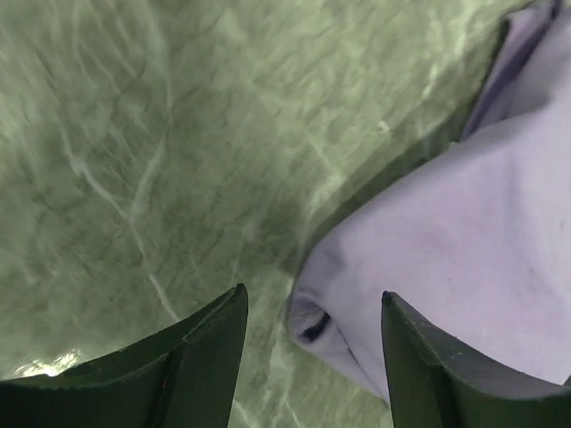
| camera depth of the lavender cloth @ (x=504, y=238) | 21.4 cm |
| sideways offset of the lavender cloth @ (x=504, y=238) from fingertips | 9.8 cm to the right |
